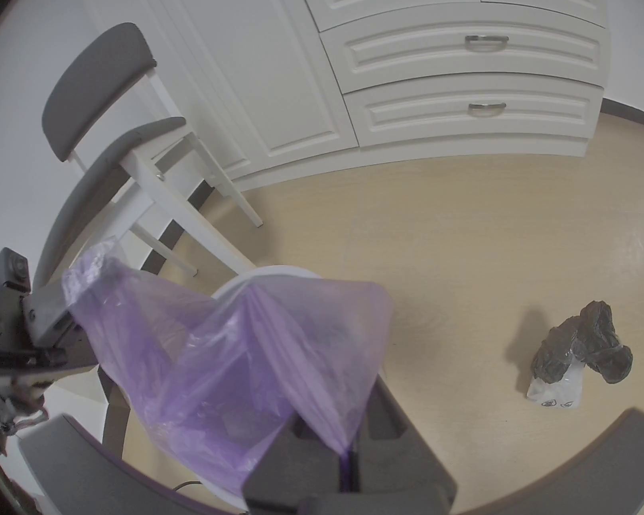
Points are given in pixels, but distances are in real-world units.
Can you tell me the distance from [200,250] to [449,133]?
40.16 inches

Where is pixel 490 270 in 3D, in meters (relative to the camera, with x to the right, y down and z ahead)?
(0.327, 0.026, 0.325)

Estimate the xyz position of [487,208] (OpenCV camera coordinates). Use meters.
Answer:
(0.395, -0.118, 0.397)

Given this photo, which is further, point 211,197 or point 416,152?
point 211,197

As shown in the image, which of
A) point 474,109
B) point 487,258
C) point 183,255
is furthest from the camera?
point 183,255

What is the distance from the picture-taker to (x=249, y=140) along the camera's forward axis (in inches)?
27.80

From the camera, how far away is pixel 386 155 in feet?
2.06

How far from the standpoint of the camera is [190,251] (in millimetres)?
877

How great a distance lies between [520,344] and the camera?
23.4cm

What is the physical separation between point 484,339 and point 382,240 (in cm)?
30.3

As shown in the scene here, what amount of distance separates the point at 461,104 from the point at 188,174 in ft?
4.38

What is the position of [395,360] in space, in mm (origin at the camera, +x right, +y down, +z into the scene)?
(124, 180, 322)

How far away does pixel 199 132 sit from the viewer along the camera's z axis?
70.7 centimetres

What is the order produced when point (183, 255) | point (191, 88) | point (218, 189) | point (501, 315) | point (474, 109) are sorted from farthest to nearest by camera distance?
1. point (218, 189)
2. point (183, 255)
3. point (191, 88)
4. point (474, 109)
5. point (501, 315)

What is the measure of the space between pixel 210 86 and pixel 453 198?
84.6cm

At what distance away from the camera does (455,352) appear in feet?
0.93

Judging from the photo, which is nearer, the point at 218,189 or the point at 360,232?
the point at 360,232

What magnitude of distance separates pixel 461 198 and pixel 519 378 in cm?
42.5

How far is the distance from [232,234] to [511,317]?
0.88 metres

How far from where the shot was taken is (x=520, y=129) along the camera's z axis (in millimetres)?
368

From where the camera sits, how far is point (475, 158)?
50.3 centimetres

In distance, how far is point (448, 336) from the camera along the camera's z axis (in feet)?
0.99

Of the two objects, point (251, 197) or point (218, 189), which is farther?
point (218, 189)
